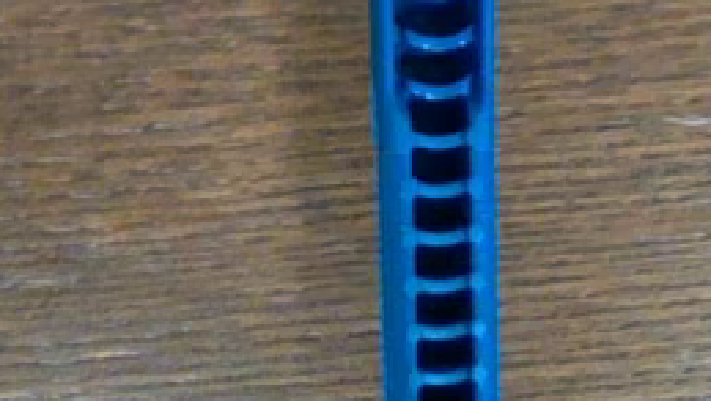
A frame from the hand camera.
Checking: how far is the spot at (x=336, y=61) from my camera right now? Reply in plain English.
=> Around 9 cm.
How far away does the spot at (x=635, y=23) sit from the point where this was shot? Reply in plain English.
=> I'd estimate 9 cm.
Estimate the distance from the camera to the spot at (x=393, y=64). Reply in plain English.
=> Maybe 8 cm.
